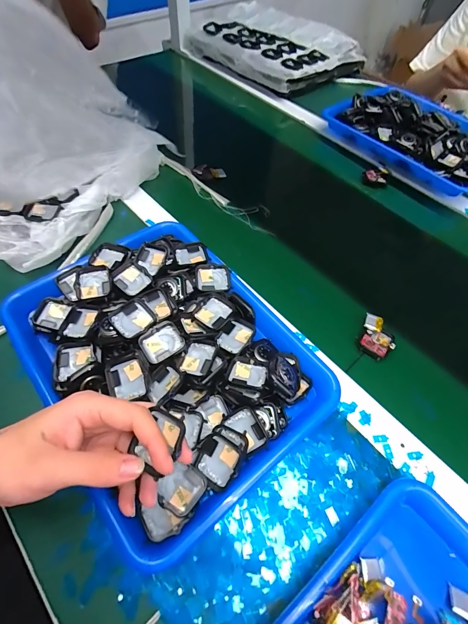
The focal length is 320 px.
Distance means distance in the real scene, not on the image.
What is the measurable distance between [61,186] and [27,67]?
0.174m

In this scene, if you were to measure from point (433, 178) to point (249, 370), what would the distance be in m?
0.482

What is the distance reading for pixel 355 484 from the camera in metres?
0.308

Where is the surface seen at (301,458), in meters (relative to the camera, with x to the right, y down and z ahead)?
(0.067, 0.145, 0.313)

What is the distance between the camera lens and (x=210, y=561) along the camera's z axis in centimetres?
27.0

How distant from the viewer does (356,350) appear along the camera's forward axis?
39.0 cm

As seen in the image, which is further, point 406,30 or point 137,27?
point 406,30

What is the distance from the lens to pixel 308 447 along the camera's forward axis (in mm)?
319

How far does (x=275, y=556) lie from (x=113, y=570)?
13.7 centimetres

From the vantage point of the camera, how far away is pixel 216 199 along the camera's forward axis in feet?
1.698

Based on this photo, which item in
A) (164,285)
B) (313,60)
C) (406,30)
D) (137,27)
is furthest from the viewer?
(406,30)

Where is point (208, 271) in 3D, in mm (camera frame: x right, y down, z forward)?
(-32, -50, 393)

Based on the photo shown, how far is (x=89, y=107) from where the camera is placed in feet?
1.662

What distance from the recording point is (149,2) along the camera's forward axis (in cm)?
112.8

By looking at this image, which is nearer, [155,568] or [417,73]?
[155,568]

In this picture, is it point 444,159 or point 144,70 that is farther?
point 144,70

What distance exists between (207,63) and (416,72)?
0.531 m

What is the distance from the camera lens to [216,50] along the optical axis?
78.8 cm

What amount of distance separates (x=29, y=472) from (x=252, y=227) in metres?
0.408

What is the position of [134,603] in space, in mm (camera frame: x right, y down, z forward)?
(-80, 235, 254)

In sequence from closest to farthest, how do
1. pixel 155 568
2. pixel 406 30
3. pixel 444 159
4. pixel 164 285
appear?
1. pixel 155 568
2. pixel 164 285
3. pixel 444 159
4. pixel 406 30

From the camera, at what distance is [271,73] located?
2.329 feet

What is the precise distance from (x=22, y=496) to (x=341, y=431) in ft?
0.919
